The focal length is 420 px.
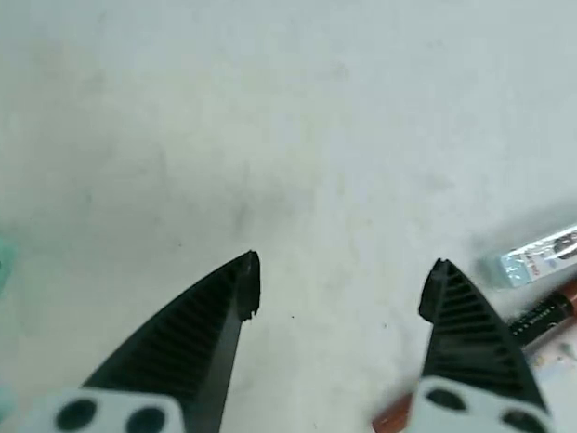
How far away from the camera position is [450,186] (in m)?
0.22

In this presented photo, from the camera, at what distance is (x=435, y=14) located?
228 millimetres

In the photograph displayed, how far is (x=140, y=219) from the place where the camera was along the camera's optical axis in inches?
8.41

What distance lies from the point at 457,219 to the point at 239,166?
116mm

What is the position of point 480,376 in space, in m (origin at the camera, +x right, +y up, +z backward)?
(0.038, -0.032, -0.083)

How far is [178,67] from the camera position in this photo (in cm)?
22.1

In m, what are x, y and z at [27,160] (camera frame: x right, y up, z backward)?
(-0.134, 0.029, -0.217)

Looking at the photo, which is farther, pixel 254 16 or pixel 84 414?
pixel 254 16

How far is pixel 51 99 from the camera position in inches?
8.75

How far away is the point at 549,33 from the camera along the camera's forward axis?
0.24 metres

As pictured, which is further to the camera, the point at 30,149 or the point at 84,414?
the point at 30,149

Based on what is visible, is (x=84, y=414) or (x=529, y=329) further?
(x=529, y=329)

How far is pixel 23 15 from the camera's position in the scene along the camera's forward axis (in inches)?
9.04

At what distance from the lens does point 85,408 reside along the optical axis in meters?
0.08

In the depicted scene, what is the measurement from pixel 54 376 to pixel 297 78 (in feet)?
0.62

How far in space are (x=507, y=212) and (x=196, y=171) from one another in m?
0.16

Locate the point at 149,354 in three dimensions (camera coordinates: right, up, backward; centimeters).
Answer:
(-3.0, -3.0, -9.2)

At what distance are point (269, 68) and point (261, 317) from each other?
5.04 inches

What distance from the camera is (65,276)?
209 millimetres

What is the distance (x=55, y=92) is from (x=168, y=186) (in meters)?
0.08

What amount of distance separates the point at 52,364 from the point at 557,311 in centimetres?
24.5
